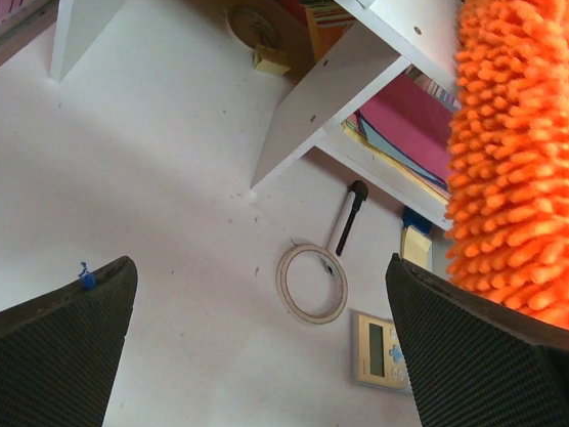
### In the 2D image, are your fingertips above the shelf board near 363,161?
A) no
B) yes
A)

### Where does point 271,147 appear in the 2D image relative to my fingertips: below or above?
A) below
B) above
B)

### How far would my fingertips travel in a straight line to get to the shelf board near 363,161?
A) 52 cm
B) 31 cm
B)

